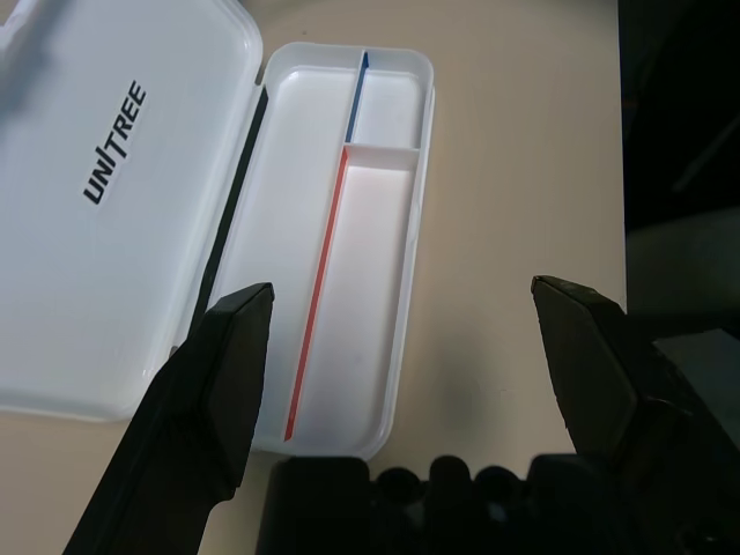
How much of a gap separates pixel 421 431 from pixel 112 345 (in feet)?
0.393

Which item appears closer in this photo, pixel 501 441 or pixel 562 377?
pixel 562 377

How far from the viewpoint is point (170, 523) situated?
0.074m

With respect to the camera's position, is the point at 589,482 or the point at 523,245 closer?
the point at 589,482

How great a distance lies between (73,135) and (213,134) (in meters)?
0.064

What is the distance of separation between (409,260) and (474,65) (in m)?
0.124

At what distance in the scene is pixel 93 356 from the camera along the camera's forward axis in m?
0.158

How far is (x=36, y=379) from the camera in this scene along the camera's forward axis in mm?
143

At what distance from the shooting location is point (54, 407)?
0.147 metres

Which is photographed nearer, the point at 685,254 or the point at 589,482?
the point at 589,482

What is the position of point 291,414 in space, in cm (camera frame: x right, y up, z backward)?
(-3.1, -5.4, -18.2)

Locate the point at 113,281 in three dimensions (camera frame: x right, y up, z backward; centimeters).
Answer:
(-9.4, -0.1, -16.7)

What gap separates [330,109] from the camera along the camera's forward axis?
236mm

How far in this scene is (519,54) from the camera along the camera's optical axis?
0.251 m

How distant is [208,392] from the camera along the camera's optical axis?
0.264ft

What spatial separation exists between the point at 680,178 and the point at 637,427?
1094mm

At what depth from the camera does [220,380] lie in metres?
0.085

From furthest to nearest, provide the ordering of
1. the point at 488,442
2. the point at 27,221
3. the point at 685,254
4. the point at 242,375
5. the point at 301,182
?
the point at 685,254 → the point at 301,182 → the point at 488,442 → the point at 27,221 → the point at 242,375

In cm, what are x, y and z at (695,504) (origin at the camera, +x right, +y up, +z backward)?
(4.9, -3.4, -6.9)

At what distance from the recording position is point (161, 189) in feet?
0.612

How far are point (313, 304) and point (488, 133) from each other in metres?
0.125

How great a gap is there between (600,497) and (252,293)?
83 millimetres

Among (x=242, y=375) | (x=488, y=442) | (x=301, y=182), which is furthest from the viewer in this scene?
(x=301, y=182)
